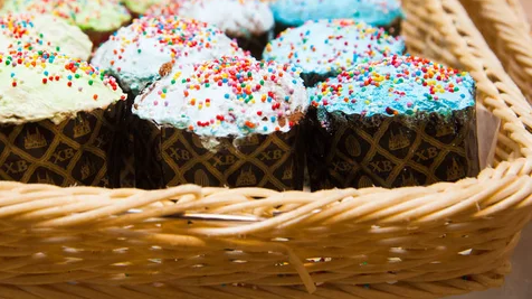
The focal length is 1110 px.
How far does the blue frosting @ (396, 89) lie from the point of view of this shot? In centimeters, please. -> It's 57 cm away.
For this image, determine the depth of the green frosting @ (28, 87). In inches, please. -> I'd say 22 in.
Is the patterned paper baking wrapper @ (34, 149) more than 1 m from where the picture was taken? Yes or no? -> no
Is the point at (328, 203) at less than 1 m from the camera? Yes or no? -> yes
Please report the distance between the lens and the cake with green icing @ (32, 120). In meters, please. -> The camera is 0.55 m from the cake with green icing @ (32, 120).
